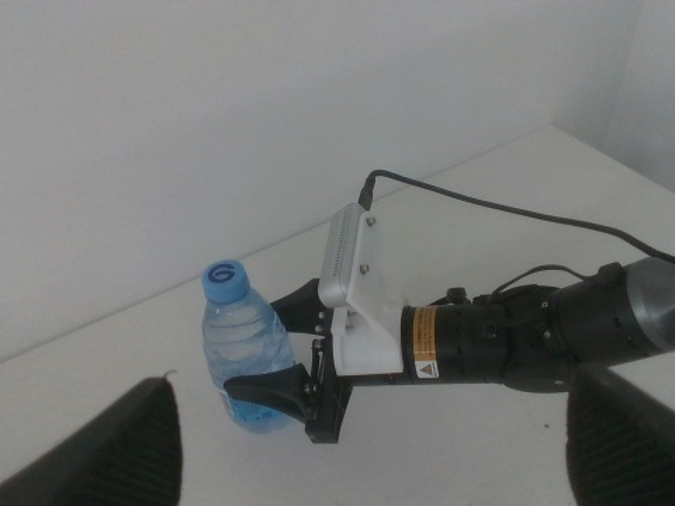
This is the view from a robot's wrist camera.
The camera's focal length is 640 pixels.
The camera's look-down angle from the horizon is 43 deg.
